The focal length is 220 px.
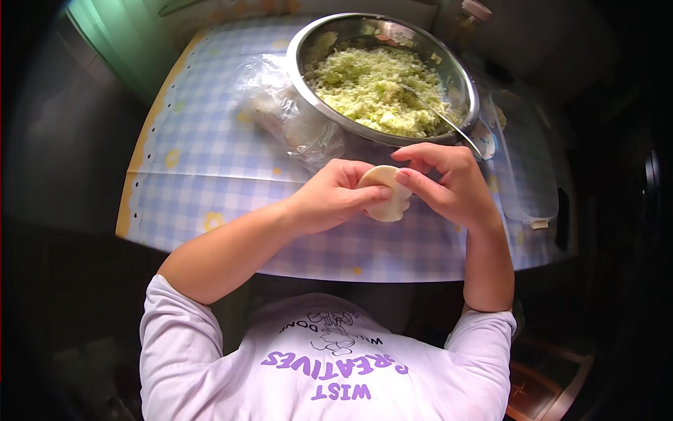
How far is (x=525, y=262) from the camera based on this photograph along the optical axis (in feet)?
0.961

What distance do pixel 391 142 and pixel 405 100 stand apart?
142mm

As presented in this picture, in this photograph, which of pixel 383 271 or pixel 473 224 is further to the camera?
pixel 383 271

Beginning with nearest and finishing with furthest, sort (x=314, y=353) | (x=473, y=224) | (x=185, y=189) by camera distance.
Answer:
(x=473, y=224)
(x=314, y=353)
(x=185, y=189)

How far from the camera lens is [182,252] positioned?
0.203 metres

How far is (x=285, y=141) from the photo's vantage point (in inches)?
10.50

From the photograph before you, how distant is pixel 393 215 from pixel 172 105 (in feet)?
1.482

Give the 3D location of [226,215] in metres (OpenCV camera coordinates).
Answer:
(-0.149, 0.016, 0.280)

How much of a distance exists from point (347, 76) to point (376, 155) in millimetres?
141

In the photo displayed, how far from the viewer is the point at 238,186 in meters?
0.288

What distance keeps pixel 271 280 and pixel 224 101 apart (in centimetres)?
38.7

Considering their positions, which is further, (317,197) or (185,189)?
(185,189)

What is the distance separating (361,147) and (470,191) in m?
0.160

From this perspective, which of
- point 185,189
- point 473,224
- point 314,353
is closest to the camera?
point 473,224

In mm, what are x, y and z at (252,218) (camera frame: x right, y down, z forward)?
(-85, 16, 221)

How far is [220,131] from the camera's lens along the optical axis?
30.3 centimetres

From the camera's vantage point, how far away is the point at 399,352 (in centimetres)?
29.5

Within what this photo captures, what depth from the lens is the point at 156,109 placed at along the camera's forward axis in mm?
311

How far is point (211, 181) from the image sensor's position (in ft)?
0.940

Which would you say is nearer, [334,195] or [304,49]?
[334,195]

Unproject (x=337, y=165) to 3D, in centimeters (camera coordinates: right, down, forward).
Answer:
(0.6, -4.1, 22.7)

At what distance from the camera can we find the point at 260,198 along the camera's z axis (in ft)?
0.941

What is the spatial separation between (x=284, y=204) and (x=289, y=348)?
0.198 meters
